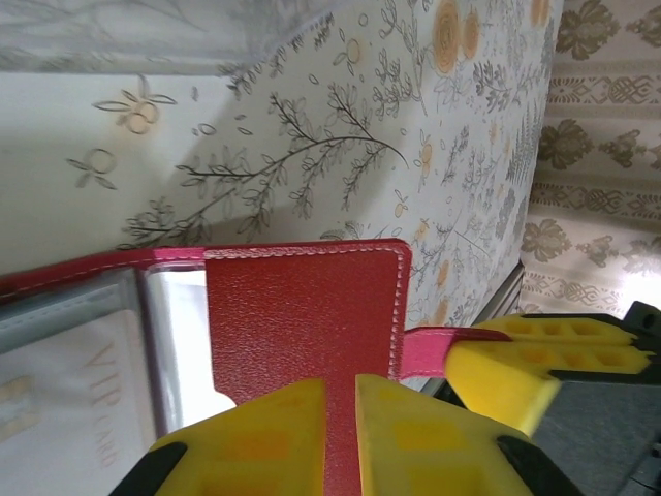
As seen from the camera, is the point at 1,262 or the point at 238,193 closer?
the point at 1,262

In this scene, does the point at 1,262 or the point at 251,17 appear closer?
the point at 1,262

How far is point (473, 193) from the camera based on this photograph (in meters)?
0.330

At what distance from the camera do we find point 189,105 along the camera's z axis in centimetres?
10.7

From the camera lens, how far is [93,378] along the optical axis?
0.087 metres

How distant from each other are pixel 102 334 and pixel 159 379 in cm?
2.2

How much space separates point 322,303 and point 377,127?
0.346 feet

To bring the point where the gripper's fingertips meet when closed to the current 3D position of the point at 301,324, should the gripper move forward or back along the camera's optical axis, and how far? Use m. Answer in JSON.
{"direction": "forward", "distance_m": 0.020}

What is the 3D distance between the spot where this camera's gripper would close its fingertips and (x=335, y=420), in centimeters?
3.7

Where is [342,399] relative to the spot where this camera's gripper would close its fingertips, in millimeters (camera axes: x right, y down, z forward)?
(1, 12, 30)

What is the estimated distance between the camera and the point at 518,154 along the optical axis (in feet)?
1.434

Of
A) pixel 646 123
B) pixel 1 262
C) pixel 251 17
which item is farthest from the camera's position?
pixel 646 123

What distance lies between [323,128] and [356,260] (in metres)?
0.066

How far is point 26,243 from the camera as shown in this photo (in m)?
0.083

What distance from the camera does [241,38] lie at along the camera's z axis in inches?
4.50

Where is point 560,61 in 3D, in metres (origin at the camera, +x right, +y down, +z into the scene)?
(0.298, -0.246, 0.524)

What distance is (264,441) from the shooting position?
0.065 metres

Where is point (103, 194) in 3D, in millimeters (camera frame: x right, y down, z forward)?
(-54, -13, 94)

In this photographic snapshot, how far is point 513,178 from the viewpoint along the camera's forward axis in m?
0.439

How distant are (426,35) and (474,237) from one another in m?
0.199

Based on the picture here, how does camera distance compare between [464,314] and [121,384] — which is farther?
[464,314]

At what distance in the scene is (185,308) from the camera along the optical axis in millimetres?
104

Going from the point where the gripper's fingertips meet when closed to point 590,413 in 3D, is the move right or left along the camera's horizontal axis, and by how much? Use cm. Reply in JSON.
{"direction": "right", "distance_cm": 7.8}

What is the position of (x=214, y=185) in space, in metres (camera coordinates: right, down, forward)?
(-0.035, -0.019, 0.119)

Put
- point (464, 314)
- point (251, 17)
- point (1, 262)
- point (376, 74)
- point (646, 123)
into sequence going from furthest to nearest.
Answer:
1. point (646, 123)
2. point (464, 314)
3. point (376, 74)
4. point (251, 17)
5. point (1, 262)

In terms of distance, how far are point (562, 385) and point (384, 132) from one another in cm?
12.9
